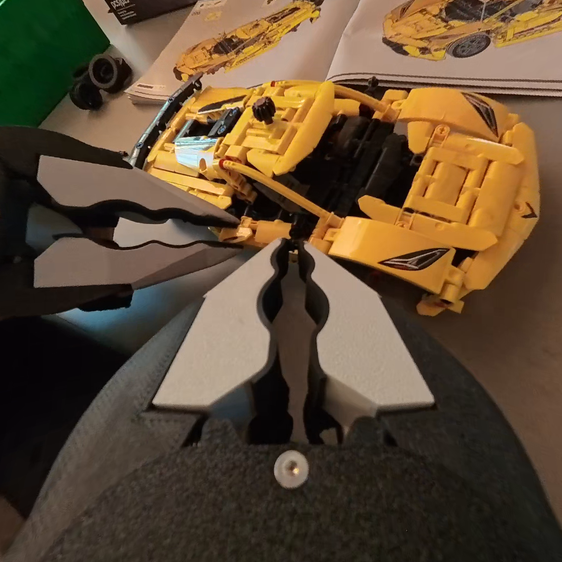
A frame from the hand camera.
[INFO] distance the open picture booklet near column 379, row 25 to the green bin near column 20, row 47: 47 centimeters
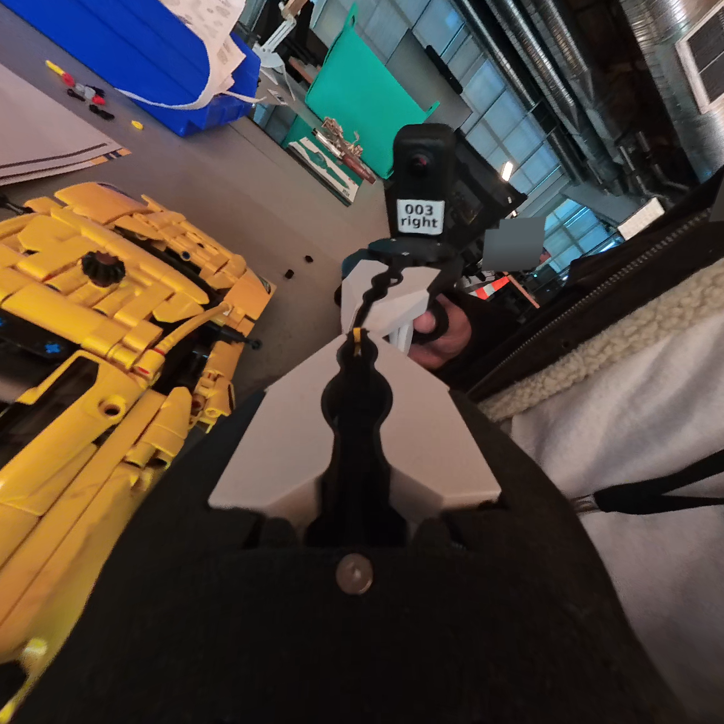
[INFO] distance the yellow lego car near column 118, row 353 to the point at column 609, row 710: 15 centimeters
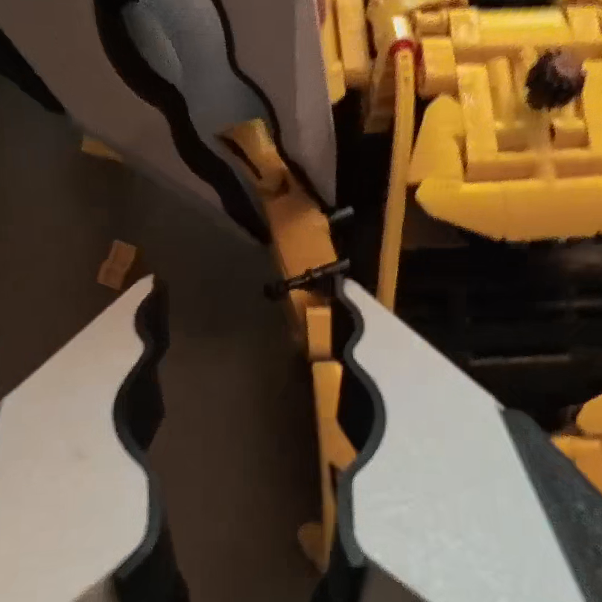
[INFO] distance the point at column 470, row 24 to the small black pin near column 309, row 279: 8 centimeters
